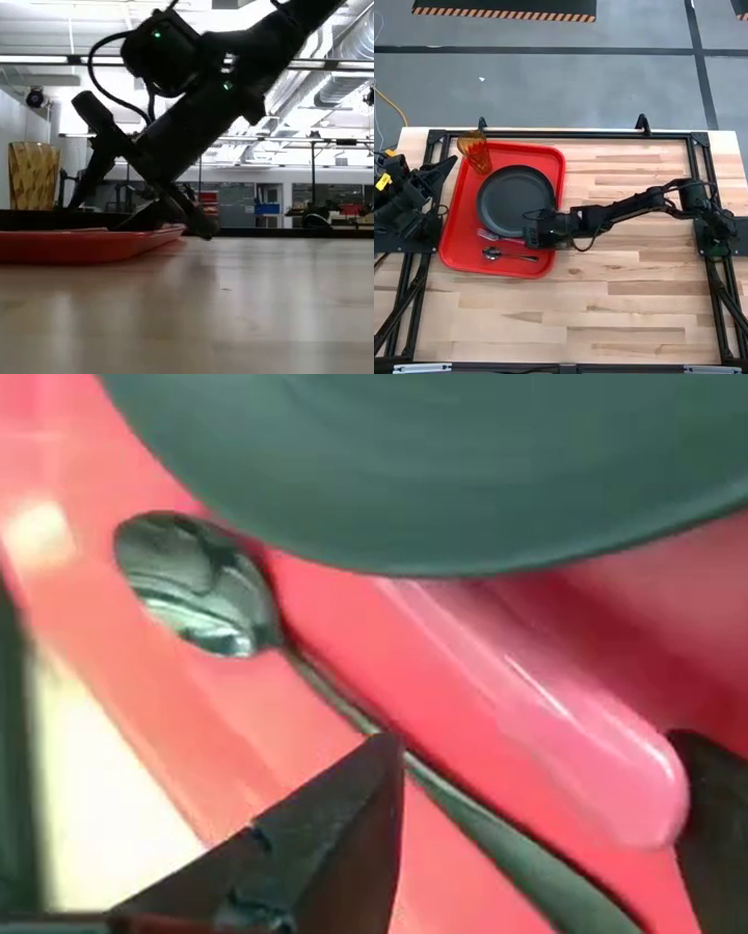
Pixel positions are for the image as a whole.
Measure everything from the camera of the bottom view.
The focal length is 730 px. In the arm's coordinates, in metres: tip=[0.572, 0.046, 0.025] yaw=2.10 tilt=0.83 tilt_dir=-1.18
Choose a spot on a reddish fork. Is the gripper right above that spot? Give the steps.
Reddish fork: pixel (529, 716)
Where the gripper would land: (547, 758)
Offset right in the picture ≈ -0.005 m
Offset up in the picture ≈ 0.006 m
Picture right, in the arm's axes = (cos(yaw), sin(yaw)) = (cos(2.10), sin(2.10)) = (-0.505, 0.863)
Picture up, in the arm's axes = (-sin(yaw), cos(yaw)) = (-0.863, -0.505)
Move = offset right × picture right + offset up × picture up = -0.005 × (-0.505, 0.863) + 0.006 × (-0.863, -0.505) = (-0.003, -0.007) m
New position = tip + move = (0.572, 0.046) + (-0.003, -0.007) = (0.569, 0.039) m
Distance to move = √((-0.003)² + (-0.007)²) = 0.008 m
Lined up (within 0.02 m)? 0.008 < 0.02, so yes
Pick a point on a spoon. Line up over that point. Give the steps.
Spoon: pixel (201, 594)
Where the gripper would land: (547, 758)
Offset right in the picture ≈ -0.114 m
Offset up in the picture ≈ 0.010 m
Picture right, in the arm's axes = (cos(yaw), sin(yaw)) = (cos(2.10), sin(2.10)) = (-0.505, 0.863)
Picture up, in the arm's axes = (-sin(yaw), cos(yaw)) = (-0.863, -0.505)
Move = offset right × picture right + offset up × picture up = -0.114 × (-0.505, 0.863) + 0.010 × (-0.863, -0.505) = (0.049, -0.103) m
New position = tip + move = (0.572, 0.046) + (0.049, -0.103) = (0.621, -0.057) m
Distance to move = √(0.049² + (-0.103)²) = 0.114 m
Already lined up (within 0.02 m)? 0.114 ≥ 0.02, so no
